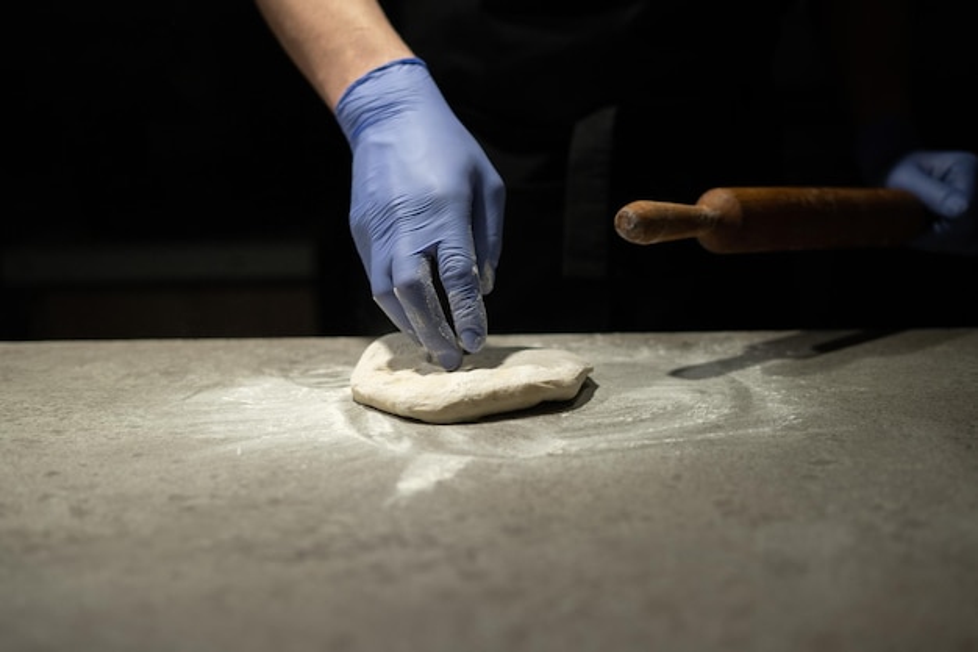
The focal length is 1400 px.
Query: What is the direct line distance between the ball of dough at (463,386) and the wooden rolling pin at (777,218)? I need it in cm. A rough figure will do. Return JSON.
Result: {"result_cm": 30}
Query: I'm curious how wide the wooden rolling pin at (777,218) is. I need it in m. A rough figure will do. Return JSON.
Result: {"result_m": 0.05}
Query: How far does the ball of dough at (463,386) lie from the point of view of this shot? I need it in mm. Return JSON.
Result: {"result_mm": 946}
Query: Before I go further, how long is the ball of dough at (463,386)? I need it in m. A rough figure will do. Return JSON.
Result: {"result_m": 0.17}
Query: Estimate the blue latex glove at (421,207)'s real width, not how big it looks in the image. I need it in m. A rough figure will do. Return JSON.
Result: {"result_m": 0.12}
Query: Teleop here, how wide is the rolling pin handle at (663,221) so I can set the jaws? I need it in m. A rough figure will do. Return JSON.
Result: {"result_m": 0.03}
